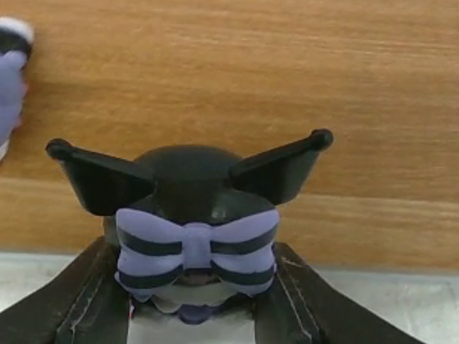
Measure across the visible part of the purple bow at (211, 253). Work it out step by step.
Actual size ≈ 2.7 cm
Edge pixels: (121, 253), (273, 254)
Apparent size = √((273 - 121)² + (254 - 253)²) = 152 px
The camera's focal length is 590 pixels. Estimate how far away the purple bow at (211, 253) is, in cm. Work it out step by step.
Distance = focal length × actual size / apparent size = 590 × 2.7 / 152 = 10.5 cm
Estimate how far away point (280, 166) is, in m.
0.109
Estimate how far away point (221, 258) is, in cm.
10.4
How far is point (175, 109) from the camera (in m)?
0.176
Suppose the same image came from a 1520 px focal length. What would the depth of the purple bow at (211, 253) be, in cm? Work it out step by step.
Distance = focal length × actual size / apparent size = 1520 × 2.7 / 152 = 27.0 cm
